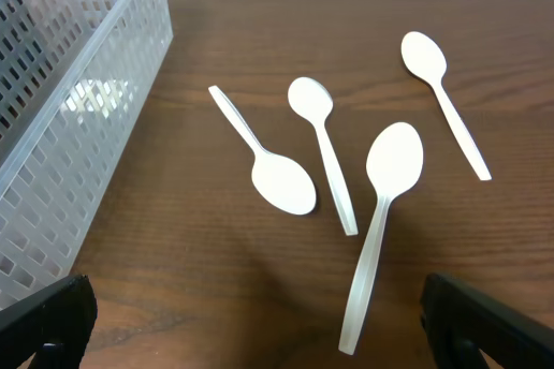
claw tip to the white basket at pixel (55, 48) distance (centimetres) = 36
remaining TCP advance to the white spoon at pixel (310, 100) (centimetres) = 24
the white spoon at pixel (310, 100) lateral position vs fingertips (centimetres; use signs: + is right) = 5
